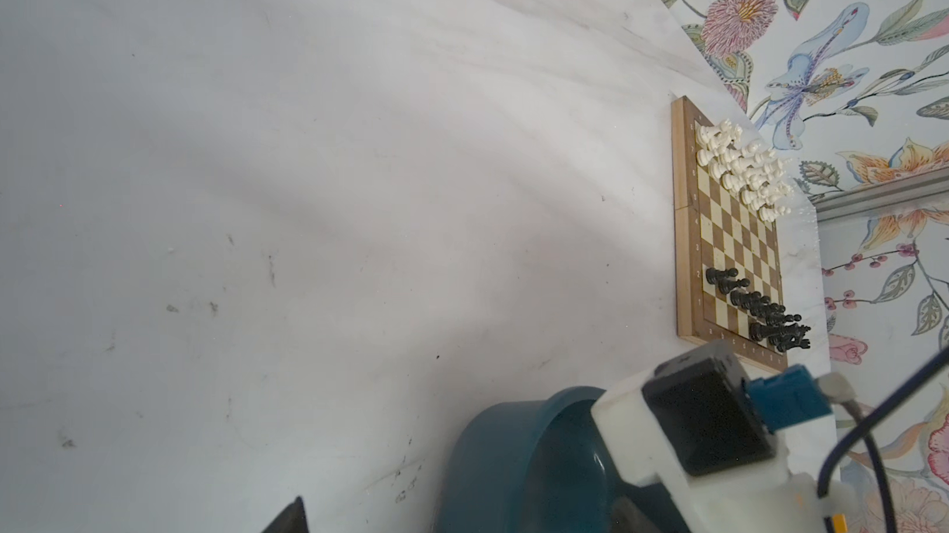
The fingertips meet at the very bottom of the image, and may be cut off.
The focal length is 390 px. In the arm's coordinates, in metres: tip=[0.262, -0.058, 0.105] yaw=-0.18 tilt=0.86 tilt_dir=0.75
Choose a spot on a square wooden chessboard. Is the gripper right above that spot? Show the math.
Square wooden chessboard: pixel (725, 237)
Spot straight below the gripper: (330, 462)
Gap right in the picture ≈ 0.405 m
Gap up in the picture ≈ 0.171 m
Picture right, in the arm's axes = (cos(yaw), sin(yaw)) = (cos(-0.18), sin(-0.18)) = (0.984, -0.179)
Picture up, in the arm's axes = (-sin(yaw), cos(yaw)) = (0.179, 0.984)
Move = gap right × picture right + gap up × picture up = 0.405 × (0.984, -0.179) + 0.171 × (0.179, 0.984) = (0.429, 0.096) m
New position = tip + move = (0.262, -0.058) + (0.429, 0.096) = (0.691, 0.038) m
Distance to move = √(0.429² + 0.096²) = 0.440 m
Lined up (within 0.02 m)? 0.440 ≥ 0.02, so no
